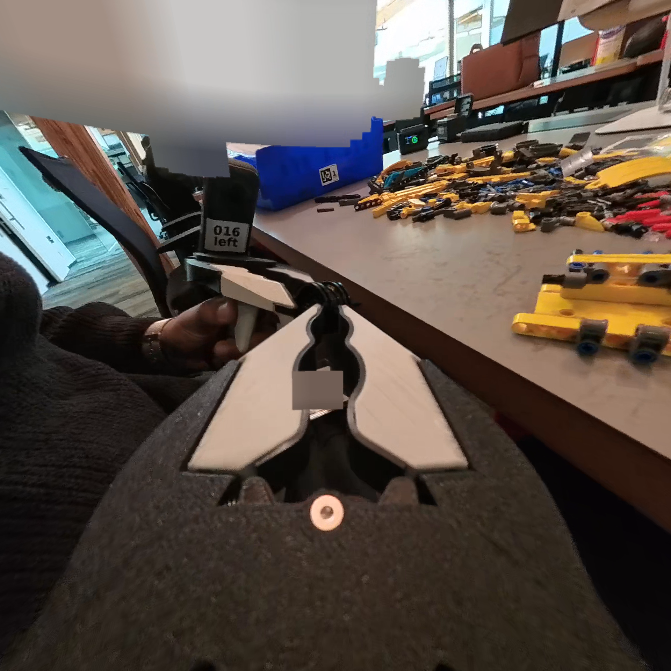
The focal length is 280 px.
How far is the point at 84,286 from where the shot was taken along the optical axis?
144.59 inches

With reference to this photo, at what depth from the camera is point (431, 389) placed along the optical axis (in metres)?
0.085

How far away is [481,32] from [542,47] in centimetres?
239.1

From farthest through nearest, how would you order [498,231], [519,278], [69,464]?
[498,231], [519,278], [69,464]

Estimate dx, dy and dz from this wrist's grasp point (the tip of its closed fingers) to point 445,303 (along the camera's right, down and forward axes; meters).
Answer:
(0.067, -0.005, 0.018)

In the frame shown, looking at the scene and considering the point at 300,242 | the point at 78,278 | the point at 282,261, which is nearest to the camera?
the point at 300,242

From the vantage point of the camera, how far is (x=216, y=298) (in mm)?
227

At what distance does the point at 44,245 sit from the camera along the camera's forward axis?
4269 mm

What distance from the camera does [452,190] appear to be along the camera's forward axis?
0.345 m

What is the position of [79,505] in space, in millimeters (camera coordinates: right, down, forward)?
(-110, 73, 122)

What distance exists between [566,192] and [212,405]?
324 millimetres

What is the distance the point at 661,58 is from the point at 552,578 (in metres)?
2.129

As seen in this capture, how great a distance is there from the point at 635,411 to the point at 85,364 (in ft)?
0.973

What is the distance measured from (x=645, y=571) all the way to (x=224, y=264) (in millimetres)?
342

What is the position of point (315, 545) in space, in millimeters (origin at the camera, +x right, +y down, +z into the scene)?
(-3, 36, 48)

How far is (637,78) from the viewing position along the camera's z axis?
4.324ft

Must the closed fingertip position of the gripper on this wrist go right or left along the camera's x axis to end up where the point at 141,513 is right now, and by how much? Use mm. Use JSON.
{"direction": "left", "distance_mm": 38}

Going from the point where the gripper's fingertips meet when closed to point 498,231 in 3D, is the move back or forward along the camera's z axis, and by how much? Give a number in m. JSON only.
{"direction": "forward", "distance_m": 0.081}

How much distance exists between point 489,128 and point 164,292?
1152 mm

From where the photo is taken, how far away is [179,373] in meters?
0.274

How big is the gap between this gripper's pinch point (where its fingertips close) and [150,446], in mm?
104

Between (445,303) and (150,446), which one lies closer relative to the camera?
(150,446)

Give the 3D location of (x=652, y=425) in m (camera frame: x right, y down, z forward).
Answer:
(0.101, 0.029, 0.090)

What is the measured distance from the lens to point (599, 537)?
16.9 centimetres

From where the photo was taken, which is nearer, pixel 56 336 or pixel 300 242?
pixel 56 336

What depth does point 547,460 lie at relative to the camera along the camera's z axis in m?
0.139

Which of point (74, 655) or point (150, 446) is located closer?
point (74, 655)
